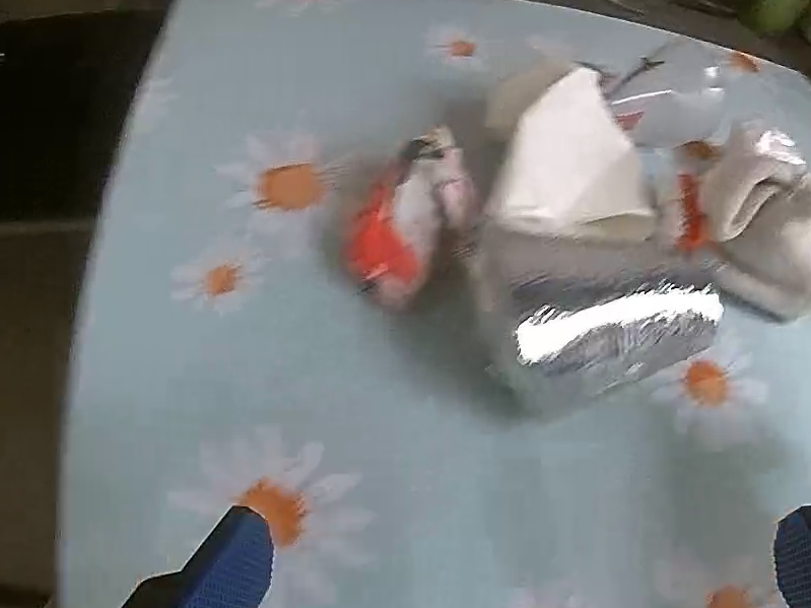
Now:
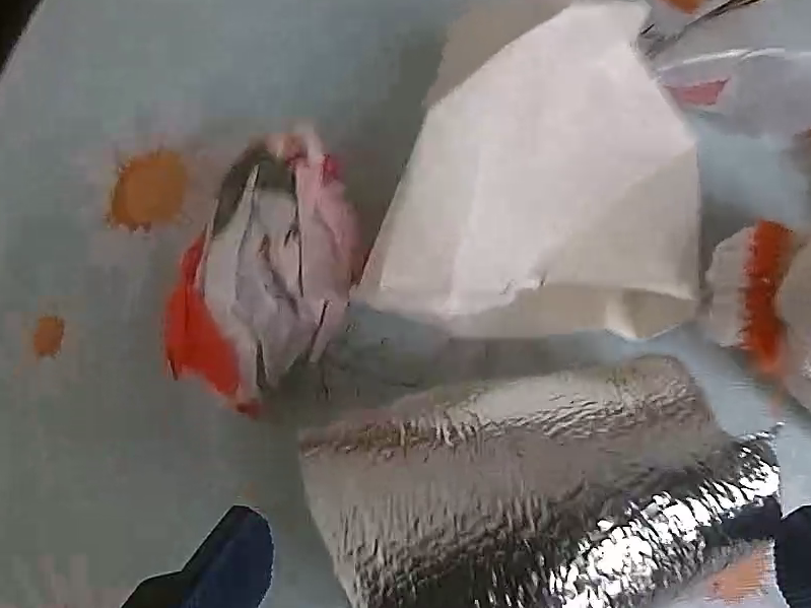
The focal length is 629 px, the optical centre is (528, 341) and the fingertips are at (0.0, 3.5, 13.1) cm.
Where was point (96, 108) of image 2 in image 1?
[231, 134]
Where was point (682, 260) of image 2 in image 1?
[644, 196]
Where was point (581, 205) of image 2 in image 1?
[592, 169]
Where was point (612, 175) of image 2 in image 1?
[599, 157]
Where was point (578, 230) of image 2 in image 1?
[593, 181]
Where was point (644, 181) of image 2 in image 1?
[617, 159]
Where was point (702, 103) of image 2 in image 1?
[628, 127]
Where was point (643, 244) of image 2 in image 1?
[623, 189]
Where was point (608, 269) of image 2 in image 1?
[608, 203]
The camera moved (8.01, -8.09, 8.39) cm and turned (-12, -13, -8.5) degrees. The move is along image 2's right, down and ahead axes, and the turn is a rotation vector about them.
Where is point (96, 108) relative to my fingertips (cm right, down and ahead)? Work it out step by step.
Same point in image 1: (231, 134)
Lens distortion: too large to triangulate
Depth by eye ≈ 15.5 cm
Right of the camera ≈ -13.8 cm
Down from the camera ≈ -7.4 cm
From the fingertips = (right, down, depth) - fingertips = (-13.8, -7.4, 15.5) - (0.0, 3.5, 13.1) = (-13.8, -10.9, 2.4) cm
Is that point where the fingertips would close? no
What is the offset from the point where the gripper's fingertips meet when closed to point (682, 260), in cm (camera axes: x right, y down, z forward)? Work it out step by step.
Same point in image 1: (644, 196)
Lens distortion: small
Corrected for the turn = (644, 196) rotated by (12, 13, 8.5) degrees = (851, 64)
Parallax in y = 64 - 260 = -196 px
Pixels from centre = 64 - 341 = -277 px
Depth = (focal length · move down - pixels from centre · move ahead) / parallax = (629 · (-8.09) - (-277) · 8.39) / (-196) = (-5088.61 - (-2324.03)) / (-196) = -2764.58 / (-196) = 14.1 cm
Right of the camera = (x - centre x) · depth / focal length = (682 - 528) · 14.1 / 629 = 3.5 cm
Down from the camera = (y - centre y) · depth / focal length = (260 - 341) · 14.1 / 629 = -1.8 cm
From the fingertips = (right, down, depth) - fingertips = (3.5, -1.8, 14.1) - (0.0, 3.5, 13.1) = (3.5, -5.3, 1.0) cm
Is that point where the fingertips would close? no
